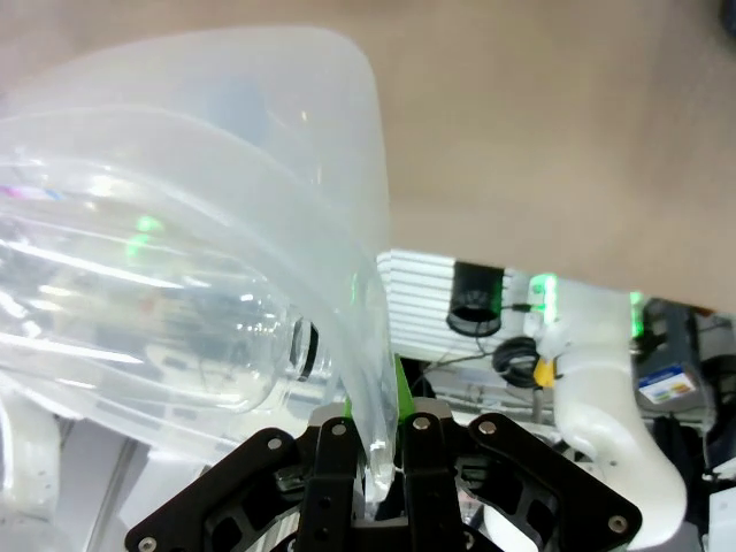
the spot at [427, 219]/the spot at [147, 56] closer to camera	spot at [147, 56]
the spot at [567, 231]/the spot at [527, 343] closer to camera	spot at [567, 231]
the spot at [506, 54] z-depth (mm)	245
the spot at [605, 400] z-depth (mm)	430
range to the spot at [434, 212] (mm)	379
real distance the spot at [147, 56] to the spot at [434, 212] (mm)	290
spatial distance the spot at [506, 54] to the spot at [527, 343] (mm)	604
